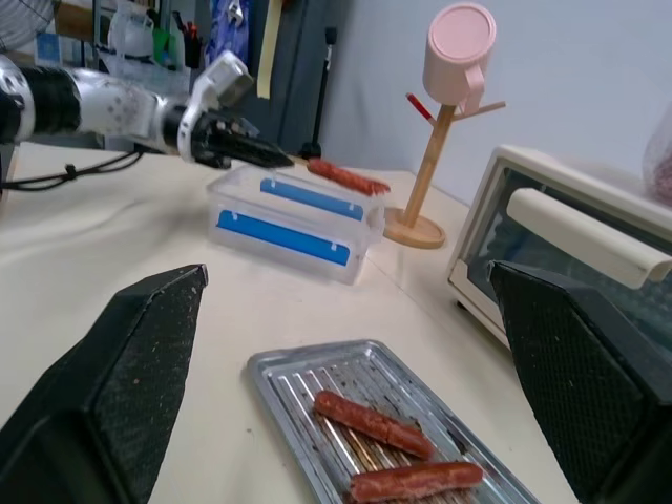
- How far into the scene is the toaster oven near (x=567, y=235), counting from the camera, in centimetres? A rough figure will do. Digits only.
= 32
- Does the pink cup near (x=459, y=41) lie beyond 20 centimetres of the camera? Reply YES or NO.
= YES
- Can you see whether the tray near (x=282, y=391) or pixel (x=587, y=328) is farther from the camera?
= tray near (x=282, y=391)
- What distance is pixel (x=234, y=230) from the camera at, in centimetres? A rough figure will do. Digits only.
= 45
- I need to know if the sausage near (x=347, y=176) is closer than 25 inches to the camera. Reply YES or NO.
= YES
